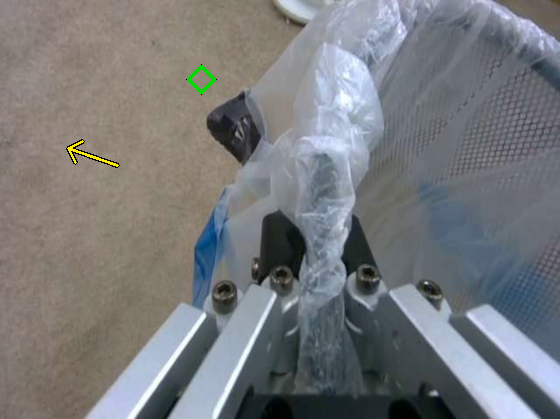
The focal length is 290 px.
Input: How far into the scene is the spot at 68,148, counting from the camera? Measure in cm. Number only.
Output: 45.3
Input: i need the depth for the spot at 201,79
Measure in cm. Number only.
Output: 56.8
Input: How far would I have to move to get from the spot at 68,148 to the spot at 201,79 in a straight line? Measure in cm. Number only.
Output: 24.8
